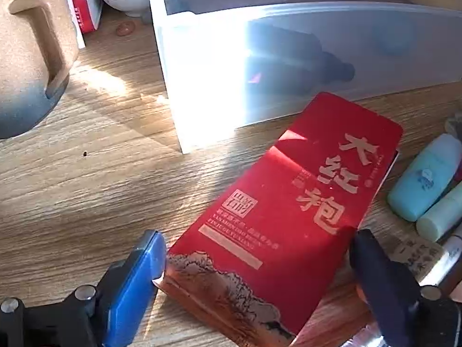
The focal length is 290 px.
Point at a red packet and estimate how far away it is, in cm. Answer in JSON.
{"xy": [259, 258], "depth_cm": 9.9}
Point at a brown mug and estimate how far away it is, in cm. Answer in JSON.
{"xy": [26, 28], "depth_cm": 11.9}
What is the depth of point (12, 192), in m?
0.13
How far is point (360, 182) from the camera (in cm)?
12.0
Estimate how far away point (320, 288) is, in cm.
9.3
